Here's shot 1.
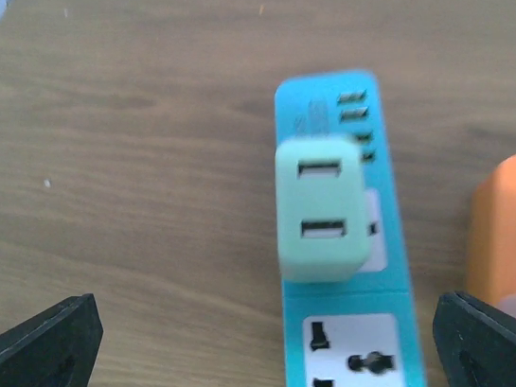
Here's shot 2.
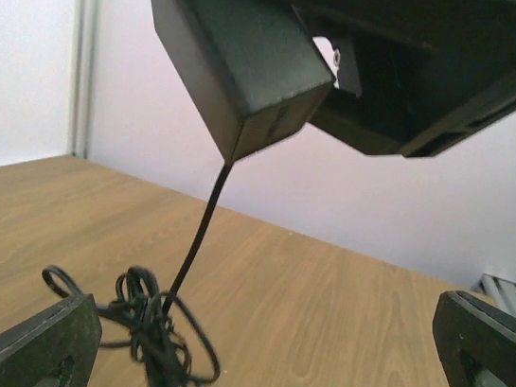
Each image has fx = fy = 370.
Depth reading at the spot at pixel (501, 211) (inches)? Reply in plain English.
Depth: 19.6 in.
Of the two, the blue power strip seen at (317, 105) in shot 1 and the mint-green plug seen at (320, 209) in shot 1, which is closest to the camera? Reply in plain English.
That's the mint-green plug.
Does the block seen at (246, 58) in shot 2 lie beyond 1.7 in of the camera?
Yes.
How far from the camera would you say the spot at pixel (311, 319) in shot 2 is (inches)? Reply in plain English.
Maybe 14.1 in.
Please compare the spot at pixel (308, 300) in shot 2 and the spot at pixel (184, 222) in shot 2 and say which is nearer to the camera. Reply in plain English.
It looks like the spot at pixel (308, 300) in shot 2 is nearer.
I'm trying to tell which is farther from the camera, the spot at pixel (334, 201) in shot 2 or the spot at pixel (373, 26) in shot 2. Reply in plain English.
The spot at pixel (334, 201) in shot 2 is more distant.
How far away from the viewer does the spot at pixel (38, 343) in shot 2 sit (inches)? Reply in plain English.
That's 2.8 in.
